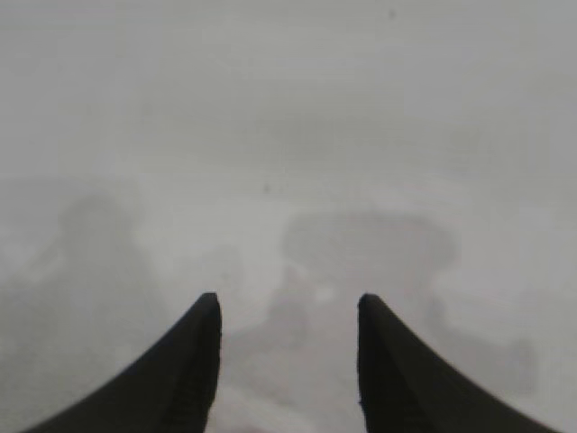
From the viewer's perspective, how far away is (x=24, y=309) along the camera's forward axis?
266mm

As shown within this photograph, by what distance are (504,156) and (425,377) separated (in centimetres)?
18.5

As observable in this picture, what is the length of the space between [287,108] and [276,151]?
2.6cm

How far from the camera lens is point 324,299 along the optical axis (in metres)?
0.24

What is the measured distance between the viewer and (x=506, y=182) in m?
0.23

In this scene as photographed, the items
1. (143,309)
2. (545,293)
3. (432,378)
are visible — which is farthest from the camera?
(143,309)

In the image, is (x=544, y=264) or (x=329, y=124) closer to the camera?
(x=544, y=264)

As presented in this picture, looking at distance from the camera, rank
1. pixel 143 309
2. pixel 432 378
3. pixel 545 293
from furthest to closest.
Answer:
pixel 143 309
pixel 545 293
pixel 432 378

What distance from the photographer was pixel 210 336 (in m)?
0.10

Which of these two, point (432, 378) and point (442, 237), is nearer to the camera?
point (432, 378)

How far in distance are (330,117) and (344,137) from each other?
14mm

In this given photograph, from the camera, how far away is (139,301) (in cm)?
25.5

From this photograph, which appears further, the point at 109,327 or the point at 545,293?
the point at 109,327

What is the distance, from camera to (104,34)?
292 mm

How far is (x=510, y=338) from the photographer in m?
0.22

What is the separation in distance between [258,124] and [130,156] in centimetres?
7.9

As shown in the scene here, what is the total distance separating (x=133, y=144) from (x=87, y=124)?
1.33 inches

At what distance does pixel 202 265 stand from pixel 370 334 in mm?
162

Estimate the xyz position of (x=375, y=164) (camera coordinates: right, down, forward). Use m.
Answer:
(0.046, -0.023, 0.245)

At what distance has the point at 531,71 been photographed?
24.2cm

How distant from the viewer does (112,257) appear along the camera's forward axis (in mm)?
263

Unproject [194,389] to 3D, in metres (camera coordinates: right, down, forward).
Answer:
(-0.019, 0.036, 0.092)

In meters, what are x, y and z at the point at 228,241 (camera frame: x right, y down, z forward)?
(-0.033, 0.019, 0.252)
